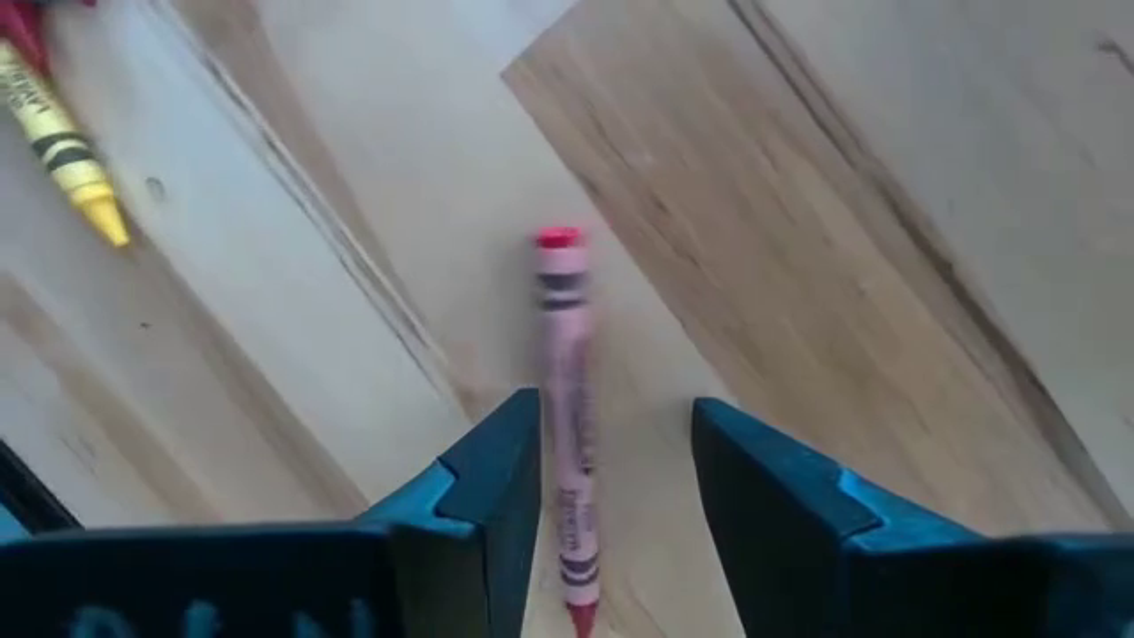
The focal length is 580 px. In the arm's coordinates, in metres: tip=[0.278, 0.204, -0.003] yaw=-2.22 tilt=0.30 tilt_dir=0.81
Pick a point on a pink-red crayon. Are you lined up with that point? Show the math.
Pink-red crayon: pixel (560, 245)
Spot straight below the gripper: (638, 406)
Error right in the picture ~ -0.014 m
Error up in the picture ~ 0.032 m
Picture right, in the arm's axes = (cos(yaw), sin(yaw)) = (cos(-2.22), sin(-2.22)) = (-0.605, -0.797)
Picture up, in the arm's axes = (-sin(yaw), cos(yaw)) = (0.797, -0.605)
Move = error right * picture right + error up * picture up = -0.014 * (-0.605, -0.797) + 0.032 * (0.797, -0.605) = (0.034, -0.008) m
Goal = tip + move = (0.278, 0.204) + (0.034, -0.008) = (0.312, 0.196) m
Distance to move = sqrt(0.034**2 + (-0.008)**2) = 0.035 m
Lined up (within 0.02 m)? 0.035 >= 0.02, so no
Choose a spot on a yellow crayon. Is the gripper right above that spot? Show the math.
Yellow crayon: pixel (61, 147)
Spot straight below the gripper: (638, 406)
Error right in the picture ~ -0.122 m
Error up in the picture ~ 0.049 m
Picture right, in the arm's axes = (cos(yaw), sin(yaw)) = (cos(-2.22), sin(-2.22)) = (-0.605, -0.797)
Picture up, in the arm's axes = (-sin(yaw), cos(yaw)) = (0.797, -0.605)
Move = error right * picture right + error up * picture up = -0.122 * (-0.605, -0.797) + 0.049 * (0.797, -0.605) = (0.113, 0.068) m
Goal = tip + move = (0.278, 0.204) + (0.113, 0.068) = (0.391, 0.272) m
Distance to move = sqrt(0.113**2 + 0.068**2) = 0.132 m
Lined up (within 0.02 m)? 0.132 >= 0.02, so no
